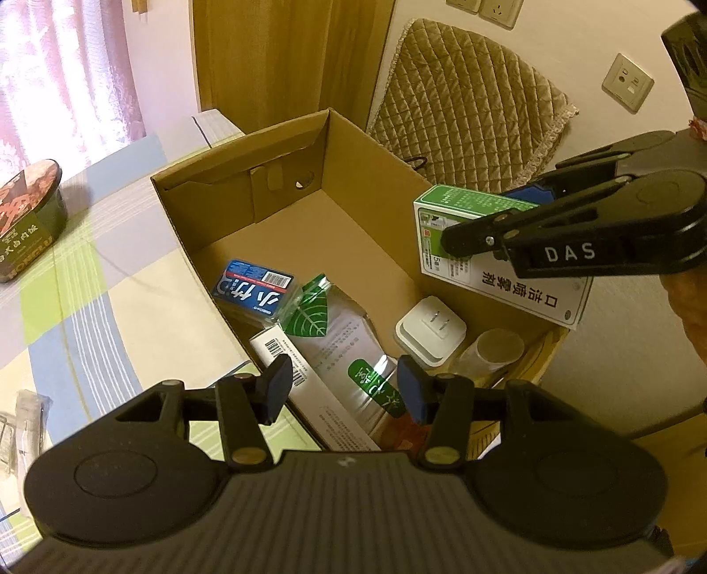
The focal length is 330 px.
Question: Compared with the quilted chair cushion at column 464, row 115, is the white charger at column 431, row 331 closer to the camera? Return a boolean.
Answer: True

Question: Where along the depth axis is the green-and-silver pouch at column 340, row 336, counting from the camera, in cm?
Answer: 28.0

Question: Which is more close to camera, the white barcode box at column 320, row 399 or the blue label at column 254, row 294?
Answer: white barcode box

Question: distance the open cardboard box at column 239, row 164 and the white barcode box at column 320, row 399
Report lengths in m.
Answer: 0.239

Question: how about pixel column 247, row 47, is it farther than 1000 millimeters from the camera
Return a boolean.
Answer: False

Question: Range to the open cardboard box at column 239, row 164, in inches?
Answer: 12.0

